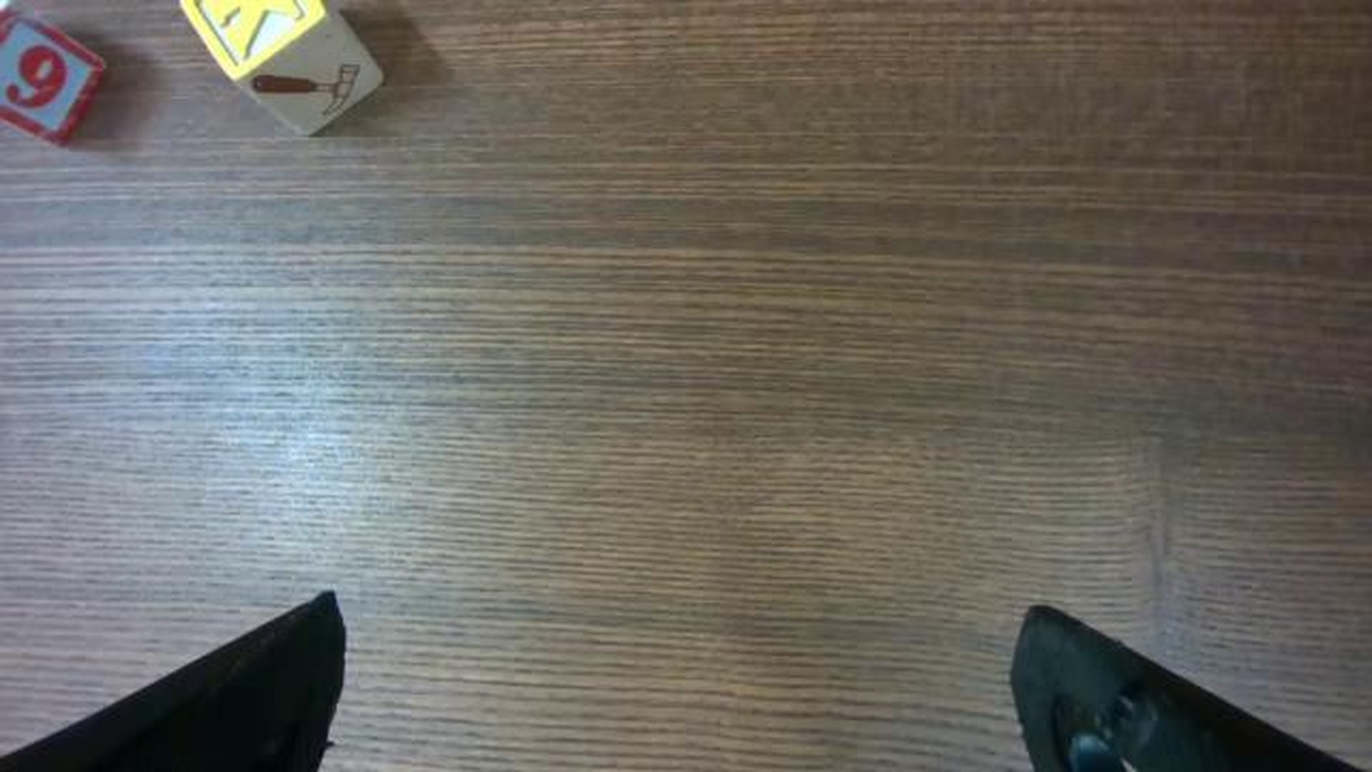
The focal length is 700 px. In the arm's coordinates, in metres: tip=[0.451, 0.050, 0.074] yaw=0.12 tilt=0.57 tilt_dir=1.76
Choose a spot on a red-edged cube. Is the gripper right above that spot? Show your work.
Red-edged cube: pixel (50, 67)
Spot straight below the gripper: (694, 565)
Error right in the image ≈ -0.182 m
Error up in the image ≈ 0.136 m
Image right, in the arm's axes = (cos(yaw), sin(yaw)) = (cos(0.12), sin(0.12)) = (0.993, 0.120)
Image up, in the arm's axes = (-sin(yaw), cos(yaw)) = (-0.120, 0.993)
Move = error right · image right + error up · image up = -0.182 · (0.993, 0.120) + 0.136 · (-0.120, 0.993) = (-0.197, 0.113) m
Target = tip + move = (0.451, 0.050) + (-0.197, 0.113) = (0.254, 0.163) m
Distance to move = √((-0.197)² + 0.113²) = 0.227 m
Lined up (within 0.02 m)? 0.227 ≥ 0.02, so no
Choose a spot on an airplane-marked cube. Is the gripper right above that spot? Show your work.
Airplane-marked cube: pixel (284, 43)
Spot straight below the gripper: (694, 565)
Error right in the image ≈ -0.102 m
Error up in the image ≈ 0.129 m
Image right, in the arm's axes = (cos(yaw), sin(yaw)) = (cos(0.12), sin(0.12)) = (0.993, 0.120)
Image up, in the arm's axes = (-sin(yaw), cos(yaw)) = (-0.120, 0.993)
Move = error right · image right + error up · image up = -0.102 · (0.993, 0.120) + 0.129 · (-0.120, 0.993) = (-0.117, 0.116) m
Target = tip + move = (0.451, 0.050) + (-0.117, 0.116) = (0.334, 0.166) m
Distance to move = √((-0.117)² + 0.116²) = 0.165 m
Lined up (within 0.02 m)? 0.165 ≥ 0.02, so no
